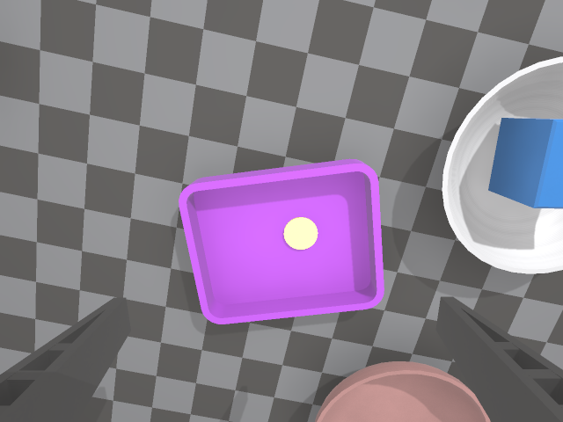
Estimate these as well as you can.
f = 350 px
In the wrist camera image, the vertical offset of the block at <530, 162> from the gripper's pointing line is 35 mm up.
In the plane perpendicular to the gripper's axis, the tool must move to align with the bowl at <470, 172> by 123 mm right and 22 mm up.
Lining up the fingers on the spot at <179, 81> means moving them 65 mm left and 79 mm up.
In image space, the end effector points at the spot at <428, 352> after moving down.
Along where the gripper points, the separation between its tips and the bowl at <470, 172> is 129 mm.
